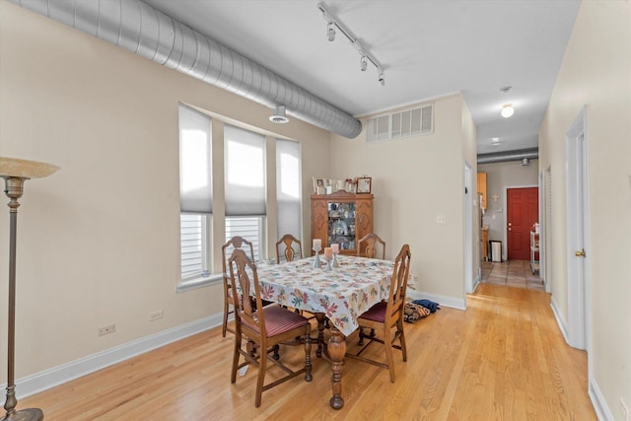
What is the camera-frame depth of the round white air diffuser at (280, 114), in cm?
325.1
